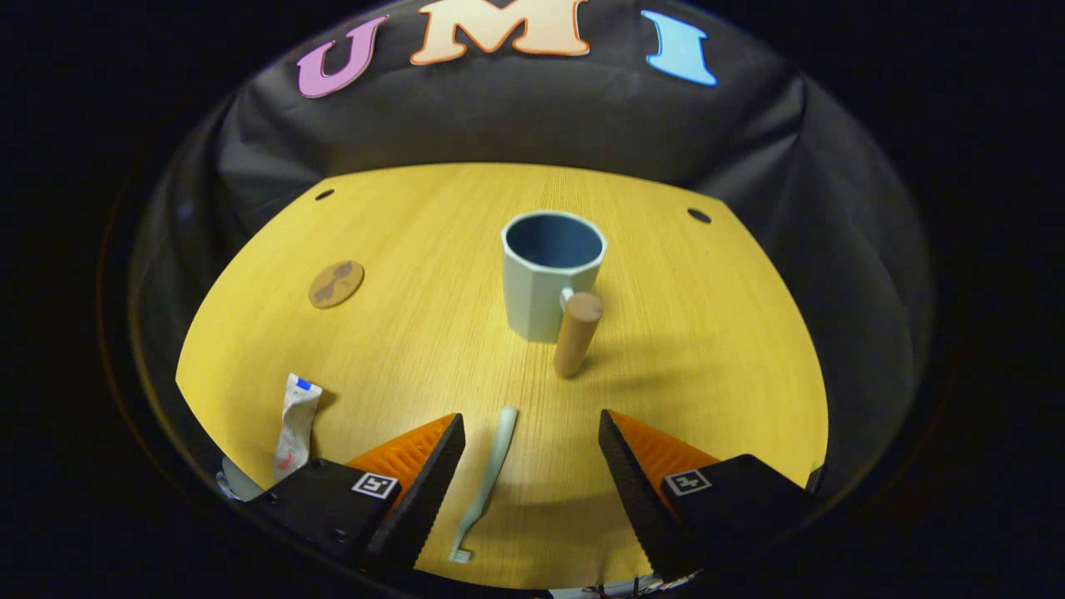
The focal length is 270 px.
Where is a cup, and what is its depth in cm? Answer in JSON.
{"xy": [550, 274], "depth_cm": 17.3}
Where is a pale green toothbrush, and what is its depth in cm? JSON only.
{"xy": [485, 482], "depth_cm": 15.7}
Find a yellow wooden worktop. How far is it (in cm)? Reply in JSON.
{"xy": [416, 333], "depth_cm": 24.8}
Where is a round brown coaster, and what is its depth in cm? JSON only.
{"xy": [337, 283], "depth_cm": 27.9}
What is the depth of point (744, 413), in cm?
19.7
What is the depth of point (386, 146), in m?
0.462
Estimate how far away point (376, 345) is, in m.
0.234
